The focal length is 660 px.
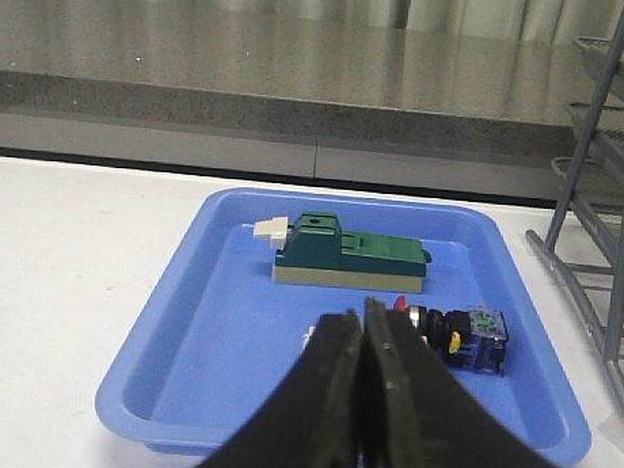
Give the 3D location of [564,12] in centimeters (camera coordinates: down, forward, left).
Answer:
(-41.5, 120.7, -47.4)

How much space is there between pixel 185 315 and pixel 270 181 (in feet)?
0.992

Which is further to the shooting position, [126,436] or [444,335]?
[444,335]

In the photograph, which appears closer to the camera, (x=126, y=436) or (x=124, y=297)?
(x=126, y=436)

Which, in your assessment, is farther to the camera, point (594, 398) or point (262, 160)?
point (262, 160)

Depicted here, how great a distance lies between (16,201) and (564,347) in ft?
1.640

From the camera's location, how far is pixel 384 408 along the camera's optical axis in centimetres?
8.5

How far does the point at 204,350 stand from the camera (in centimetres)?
44.7

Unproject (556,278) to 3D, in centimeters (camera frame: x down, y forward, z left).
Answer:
(4.0, 57.7, -21.6)

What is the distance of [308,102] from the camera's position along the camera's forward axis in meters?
0.691

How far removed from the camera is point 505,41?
1.194 metres

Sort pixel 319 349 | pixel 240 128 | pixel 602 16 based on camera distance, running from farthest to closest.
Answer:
pixel 602 16 → pixel 240 128 → pixel 319 349

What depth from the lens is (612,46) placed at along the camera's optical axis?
0.468m

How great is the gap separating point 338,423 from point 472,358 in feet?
1.238

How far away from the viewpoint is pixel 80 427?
383mm

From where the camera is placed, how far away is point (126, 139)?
0.730m

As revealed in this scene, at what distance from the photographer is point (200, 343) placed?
1.484 ft

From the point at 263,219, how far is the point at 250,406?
0.248 metres

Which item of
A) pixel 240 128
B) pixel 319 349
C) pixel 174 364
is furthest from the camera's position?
pixel 240 128

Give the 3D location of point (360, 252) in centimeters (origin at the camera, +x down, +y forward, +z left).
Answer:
(1.5, 52.0, -3.8)

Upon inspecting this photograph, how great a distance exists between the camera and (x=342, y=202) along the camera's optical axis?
615 millimetres

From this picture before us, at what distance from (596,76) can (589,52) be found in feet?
0.073

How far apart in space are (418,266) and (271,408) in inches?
17.58
